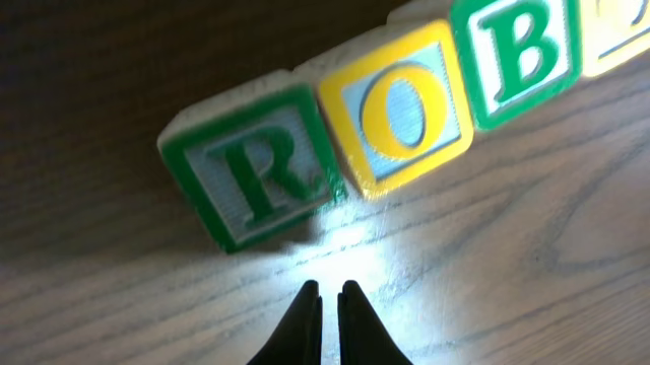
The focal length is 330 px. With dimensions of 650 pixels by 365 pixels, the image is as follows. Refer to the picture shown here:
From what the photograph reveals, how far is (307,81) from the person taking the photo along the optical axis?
0.208 ft

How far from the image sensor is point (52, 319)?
0.096 metres

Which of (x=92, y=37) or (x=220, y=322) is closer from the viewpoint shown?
(x=92, y=37)

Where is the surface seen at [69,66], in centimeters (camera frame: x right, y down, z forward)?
(-5.9, -2.7, 7.5)

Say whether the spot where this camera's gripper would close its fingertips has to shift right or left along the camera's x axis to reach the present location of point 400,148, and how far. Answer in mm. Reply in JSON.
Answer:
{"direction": "right", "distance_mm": 17}

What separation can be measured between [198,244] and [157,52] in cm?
5.5

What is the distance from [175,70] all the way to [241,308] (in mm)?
78

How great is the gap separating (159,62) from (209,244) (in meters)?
0.053

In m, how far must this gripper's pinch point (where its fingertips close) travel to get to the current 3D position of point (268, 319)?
0.033

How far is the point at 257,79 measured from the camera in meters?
0.087

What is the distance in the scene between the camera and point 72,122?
7.9 cm

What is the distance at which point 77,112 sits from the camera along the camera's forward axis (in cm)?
7.9

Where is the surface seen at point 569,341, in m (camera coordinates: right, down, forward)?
(0.130, 0.085, 0.176)

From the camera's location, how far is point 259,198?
68 mm

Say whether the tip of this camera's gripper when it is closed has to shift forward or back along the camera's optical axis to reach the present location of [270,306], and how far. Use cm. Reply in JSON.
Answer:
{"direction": "forward", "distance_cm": 2.0}

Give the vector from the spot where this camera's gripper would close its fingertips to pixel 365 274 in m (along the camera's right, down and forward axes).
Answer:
(0.015, 0.000, 0.026)

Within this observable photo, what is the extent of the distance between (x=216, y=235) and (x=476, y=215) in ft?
0.322

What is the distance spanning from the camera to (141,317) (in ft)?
0.340

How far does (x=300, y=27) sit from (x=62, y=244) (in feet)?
0.285

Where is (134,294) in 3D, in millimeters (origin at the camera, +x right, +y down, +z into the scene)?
(-59, 34, 100)

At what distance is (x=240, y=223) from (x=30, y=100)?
0.190 feet

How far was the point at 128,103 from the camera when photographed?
8.1cm

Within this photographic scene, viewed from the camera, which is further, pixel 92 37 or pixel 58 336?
pixel 58 336

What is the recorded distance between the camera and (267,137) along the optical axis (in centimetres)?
6.4

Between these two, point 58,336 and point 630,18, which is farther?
point 58,336
